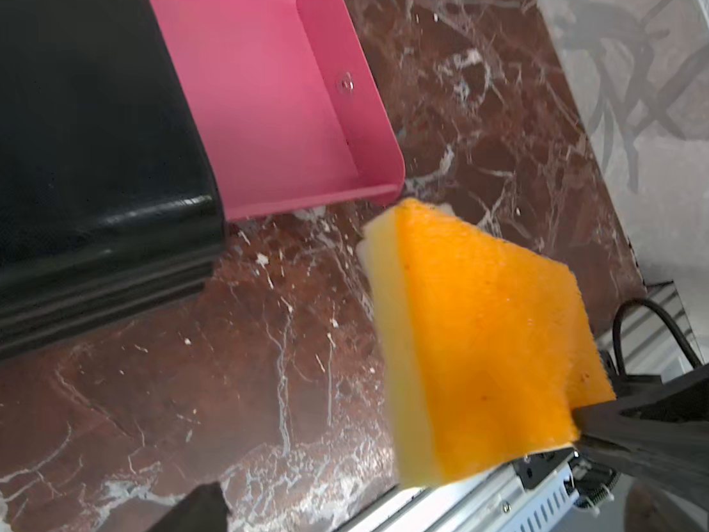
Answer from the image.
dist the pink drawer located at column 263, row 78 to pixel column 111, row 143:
0.143 metres
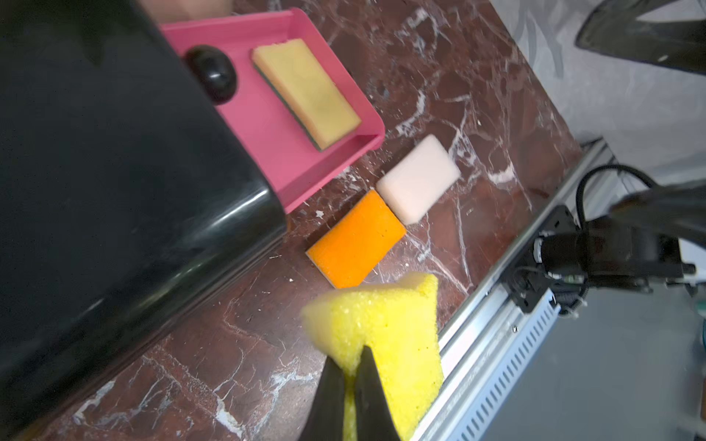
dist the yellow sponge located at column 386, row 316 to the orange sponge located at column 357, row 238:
0.202 metres
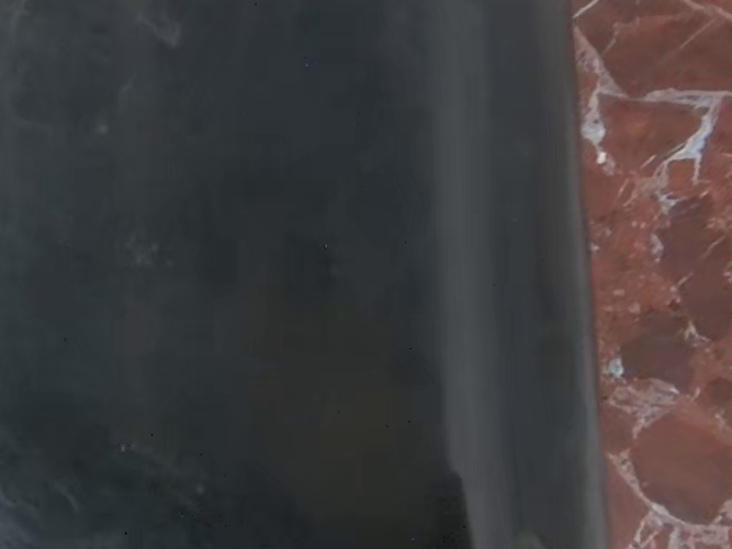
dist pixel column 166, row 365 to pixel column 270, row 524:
0.027 metres
